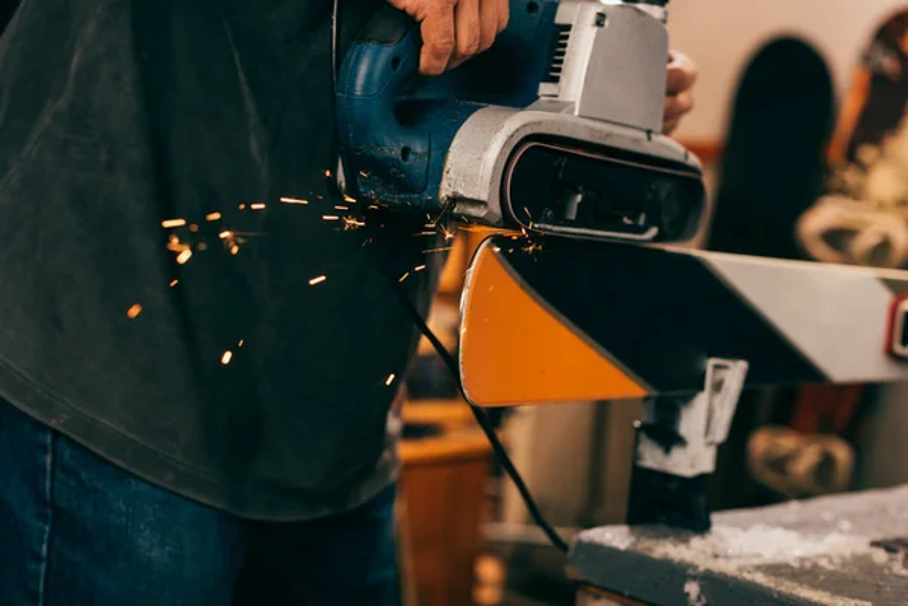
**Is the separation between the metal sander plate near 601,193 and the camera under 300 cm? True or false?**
True.

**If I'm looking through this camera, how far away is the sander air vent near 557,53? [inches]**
The depth is 57.8 in.

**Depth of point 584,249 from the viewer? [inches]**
Looks like 57.1 in.

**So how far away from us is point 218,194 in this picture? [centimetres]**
I'd say 148.0 cm.

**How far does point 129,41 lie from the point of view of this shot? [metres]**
Maybe 1.423 m.

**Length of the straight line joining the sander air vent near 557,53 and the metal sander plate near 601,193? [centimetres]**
15.0 cm

